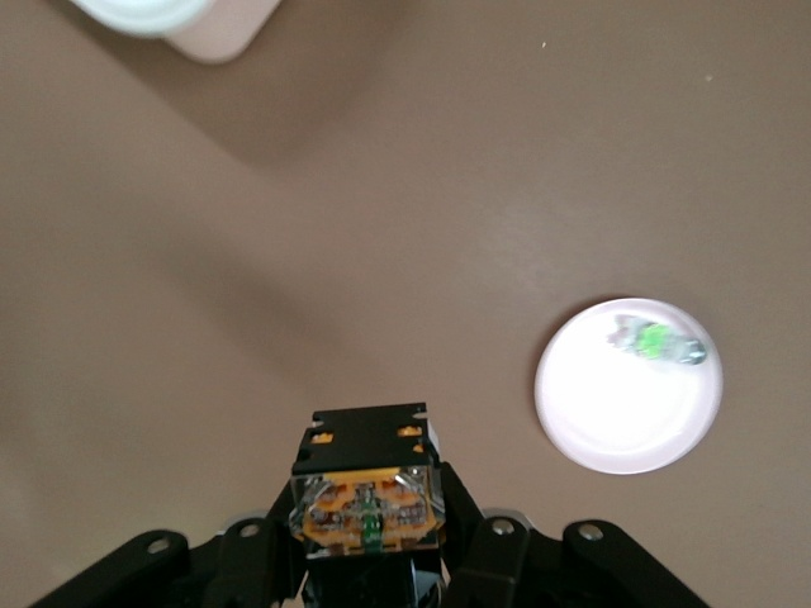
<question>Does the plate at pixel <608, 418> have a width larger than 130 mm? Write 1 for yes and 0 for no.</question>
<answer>1</answer>
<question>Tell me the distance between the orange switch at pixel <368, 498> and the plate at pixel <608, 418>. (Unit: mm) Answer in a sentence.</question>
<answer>A straight line from the orange switch at pixel <368, 498> to the plate at pixel <608, 418> would be 463 mm long.</answer>
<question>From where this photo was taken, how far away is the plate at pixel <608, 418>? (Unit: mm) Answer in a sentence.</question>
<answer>The plate at pixel <608, 418> sits 514 mm from the camera.</answer>
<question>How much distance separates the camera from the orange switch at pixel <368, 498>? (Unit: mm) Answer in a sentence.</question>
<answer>In camera coordinates, the orange switch at pixel <368, 498> has a depth of 114 mm.</answer>
